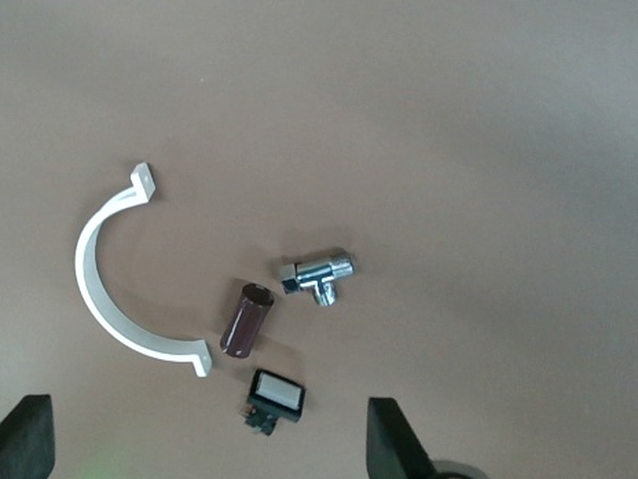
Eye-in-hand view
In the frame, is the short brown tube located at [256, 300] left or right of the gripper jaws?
Right.

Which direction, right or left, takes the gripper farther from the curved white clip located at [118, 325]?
Right.

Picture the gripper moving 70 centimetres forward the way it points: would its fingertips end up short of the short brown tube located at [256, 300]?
No.

